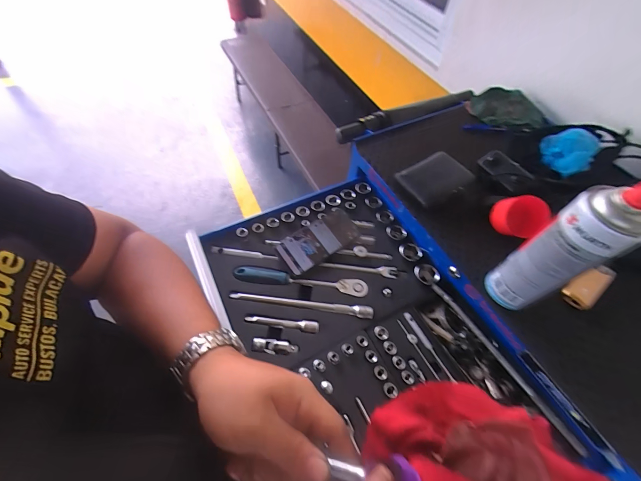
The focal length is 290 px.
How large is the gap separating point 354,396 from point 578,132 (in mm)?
604

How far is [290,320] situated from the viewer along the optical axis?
0.491m

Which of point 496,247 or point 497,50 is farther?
point 497,50

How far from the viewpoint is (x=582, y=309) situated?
415 mm

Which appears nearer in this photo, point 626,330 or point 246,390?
point 246,390

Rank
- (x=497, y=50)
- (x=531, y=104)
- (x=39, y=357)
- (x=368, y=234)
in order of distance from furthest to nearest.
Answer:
(x=497, y=50) > (x=531, y=104) > (x=368, y=234) > (x=39, y=357)

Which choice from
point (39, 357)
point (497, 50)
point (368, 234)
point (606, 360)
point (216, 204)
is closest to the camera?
point (39, 357)

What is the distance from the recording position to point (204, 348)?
25.0cm

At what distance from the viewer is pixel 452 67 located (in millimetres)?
959

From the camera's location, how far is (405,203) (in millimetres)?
521

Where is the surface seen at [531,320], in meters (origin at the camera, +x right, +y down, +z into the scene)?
(0.300, 0.114, 0.409)

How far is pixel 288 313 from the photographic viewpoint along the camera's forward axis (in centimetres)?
49.8

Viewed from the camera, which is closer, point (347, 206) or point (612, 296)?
point (612, 296)

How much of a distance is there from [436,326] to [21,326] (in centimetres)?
49.8

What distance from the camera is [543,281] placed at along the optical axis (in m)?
0.348

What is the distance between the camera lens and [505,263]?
402 millimetres

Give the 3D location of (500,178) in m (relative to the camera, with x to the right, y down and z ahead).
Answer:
(0.328, -0.113, 0.523)

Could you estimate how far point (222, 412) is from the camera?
205 millimetres

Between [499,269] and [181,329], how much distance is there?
0.416 meters

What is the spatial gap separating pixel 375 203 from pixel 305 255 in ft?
0.665

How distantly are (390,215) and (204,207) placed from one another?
1.572 metres

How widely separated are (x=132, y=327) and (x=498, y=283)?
470 mm

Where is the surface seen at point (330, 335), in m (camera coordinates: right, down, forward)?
(0.017, 0.158, 0.475)
